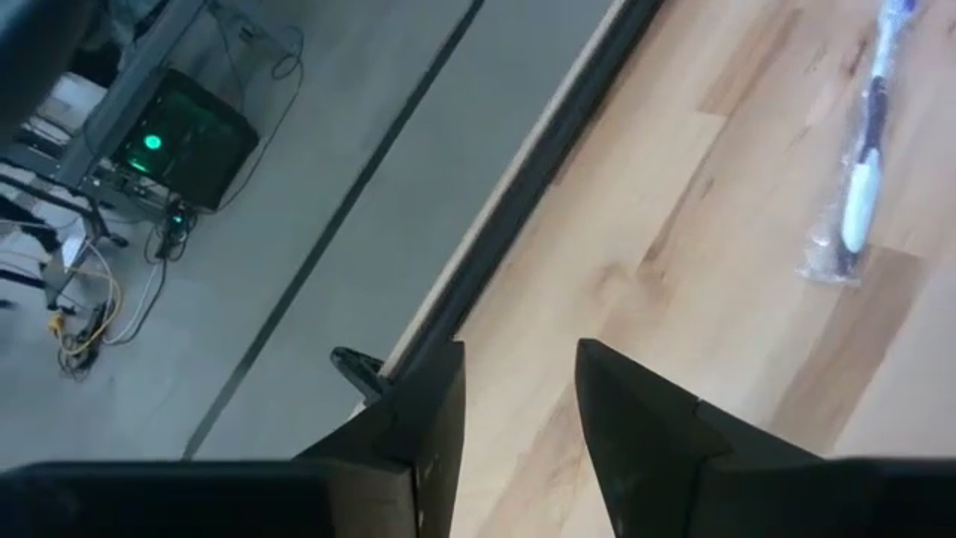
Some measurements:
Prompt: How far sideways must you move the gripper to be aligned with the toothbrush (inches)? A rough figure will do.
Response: right by 7

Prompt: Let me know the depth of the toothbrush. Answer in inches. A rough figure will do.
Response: 10

